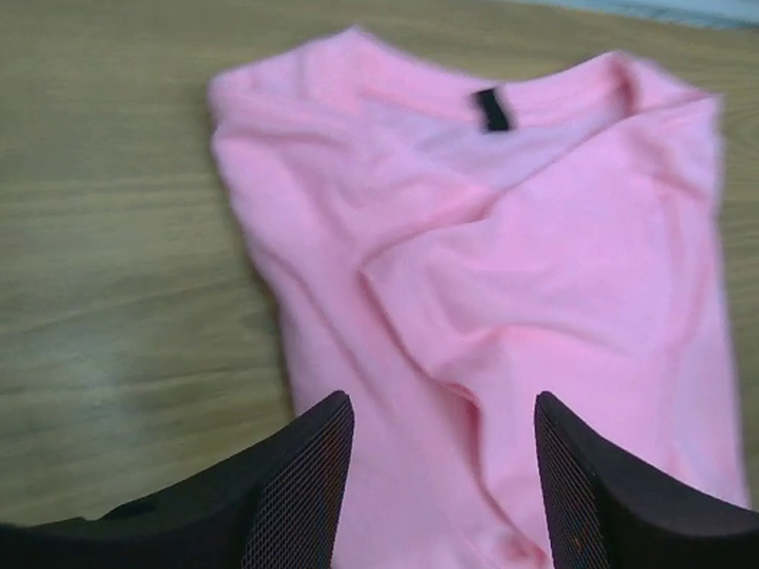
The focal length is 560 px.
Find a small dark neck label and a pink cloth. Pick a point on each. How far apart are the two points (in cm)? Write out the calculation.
Small dark neck label: pixel (496, 121), depth ≈ 26.6 cm
Pink cloth: pixel (457, 269), depth ≈ 25.6 cm
Gap in the image plane ≈ 7.4 cm
Depth gap = 26.6 − 25.6 = 1.0 cm
Distance = √(gap in the image plane² + depth gap²) = √(7.4² + 1.0²) = 7.5 cm
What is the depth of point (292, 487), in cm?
9.9
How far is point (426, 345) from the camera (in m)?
0.248
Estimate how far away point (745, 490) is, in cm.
34.3
